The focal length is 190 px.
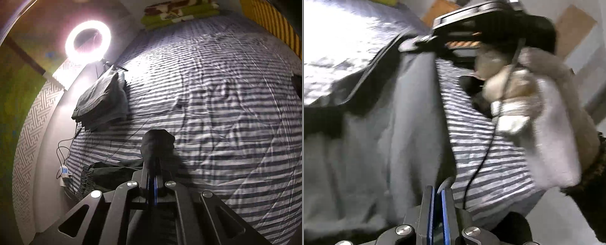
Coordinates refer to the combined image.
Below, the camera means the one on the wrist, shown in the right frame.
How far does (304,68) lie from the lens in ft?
1.018

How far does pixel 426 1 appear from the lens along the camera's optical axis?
160.1 centimetres

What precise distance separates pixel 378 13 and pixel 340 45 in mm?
627

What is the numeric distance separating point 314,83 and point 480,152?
420mm

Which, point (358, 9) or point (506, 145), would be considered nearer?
point (506, 145)

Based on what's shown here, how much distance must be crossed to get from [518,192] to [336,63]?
566 mm

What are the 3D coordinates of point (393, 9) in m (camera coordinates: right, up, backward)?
(-0.427, 0.849, -1.208)

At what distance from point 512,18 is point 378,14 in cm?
105.1

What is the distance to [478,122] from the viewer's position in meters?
0.616

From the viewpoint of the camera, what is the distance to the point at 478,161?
0.457 meters

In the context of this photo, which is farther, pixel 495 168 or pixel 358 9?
pixel 358 9

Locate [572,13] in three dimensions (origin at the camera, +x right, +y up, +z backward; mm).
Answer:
(1449, 1349, -1768)

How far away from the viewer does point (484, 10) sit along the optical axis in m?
0.128

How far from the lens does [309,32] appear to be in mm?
407

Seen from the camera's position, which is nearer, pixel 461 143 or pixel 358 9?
pixel 461 143

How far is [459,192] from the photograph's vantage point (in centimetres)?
34.6

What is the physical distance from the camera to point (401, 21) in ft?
3.397

